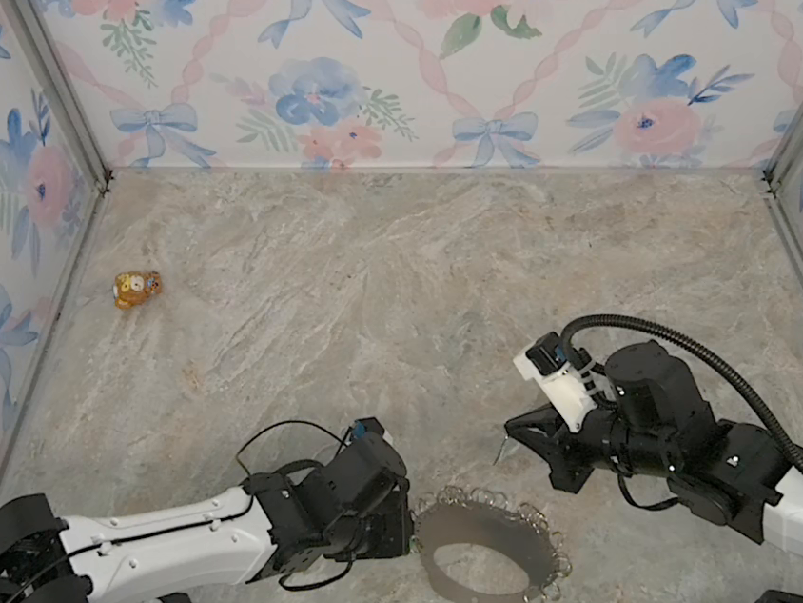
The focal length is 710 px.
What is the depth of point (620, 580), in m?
0.827
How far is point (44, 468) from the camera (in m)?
0.904
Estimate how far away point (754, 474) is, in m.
0.565
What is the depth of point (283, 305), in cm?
106.5
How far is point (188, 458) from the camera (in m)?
0.918
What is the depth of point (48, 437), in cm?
93.1
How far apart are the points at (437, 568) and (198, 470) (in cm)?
32.3
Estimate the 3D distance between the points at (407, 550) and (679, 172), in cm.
83.1
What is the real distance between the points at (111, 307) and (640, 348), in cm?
75.7
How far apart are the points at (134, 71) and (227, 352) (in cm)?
46.7
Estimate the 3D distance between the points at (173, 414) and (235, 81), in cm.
51.8
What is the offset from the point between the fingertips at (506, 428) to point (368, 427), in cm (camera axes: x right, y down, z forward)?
-15.3, 0.6, 2.7
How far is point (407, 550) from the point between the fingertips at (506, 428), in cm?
16.6
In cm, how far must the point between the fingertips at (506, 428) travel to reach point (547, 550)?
17.7
